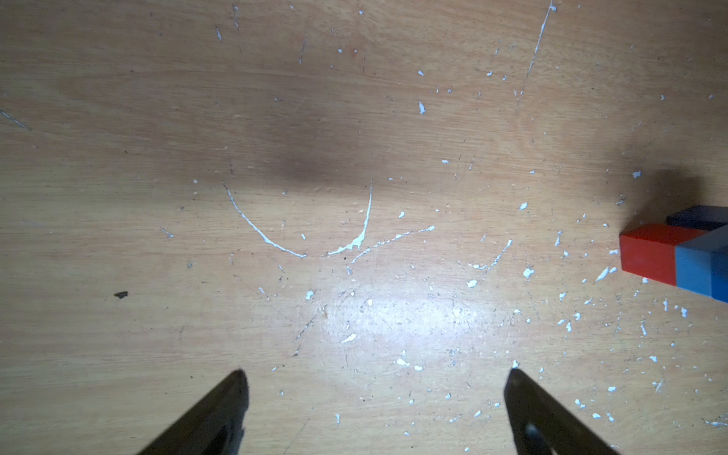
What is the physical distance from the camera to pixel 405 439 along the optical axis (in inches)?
9.21

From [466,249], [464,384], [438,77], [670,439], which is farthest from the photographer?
[670,439]

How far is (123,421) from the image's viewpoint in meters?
0.196

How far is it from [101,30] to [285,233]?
150 mm

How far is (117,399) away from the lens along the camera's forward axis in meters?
0.192

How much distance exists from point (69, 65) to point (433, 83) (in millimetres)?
222

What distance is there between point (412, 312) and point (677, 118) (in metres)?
0.267

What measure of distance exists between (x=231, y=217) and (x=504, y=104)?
0.210 metres

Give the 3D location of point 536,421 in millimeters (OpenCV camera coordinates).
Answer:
(49, 52, 73)

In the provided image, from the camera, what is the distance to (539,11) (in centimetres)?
18.6

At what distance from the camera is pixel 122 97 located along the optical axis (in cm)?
16.1

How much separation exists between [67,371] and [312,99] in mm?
246

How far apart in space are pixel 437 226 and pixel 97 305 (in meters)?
0.245

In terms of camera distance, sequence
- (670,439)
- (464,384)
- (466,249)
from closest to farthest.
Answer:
1. (466,249)
2. (464,384)
3. (670,439)

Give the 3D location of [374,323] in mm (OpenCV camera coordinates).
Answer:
(9, 72, 210)

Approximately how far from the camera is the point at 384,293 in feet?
0.678

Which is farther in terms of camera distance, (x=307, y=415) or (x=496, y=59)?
(x=307, y=415)

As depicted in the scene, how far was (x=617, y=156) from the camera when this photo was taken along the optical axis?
0.214m

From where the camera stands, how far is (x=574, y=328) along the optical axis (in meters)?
0.238

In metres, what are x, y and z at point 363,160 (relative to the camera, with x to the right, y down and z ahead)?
(0.000, -0.044, 0.187)

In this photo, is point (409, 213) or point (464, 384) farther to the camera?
point (464, 384)

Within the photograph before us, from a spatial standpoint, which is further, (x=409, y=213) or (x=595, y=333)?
(x=595, y=333)

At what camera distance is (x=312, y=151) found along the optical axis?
18.1 cm
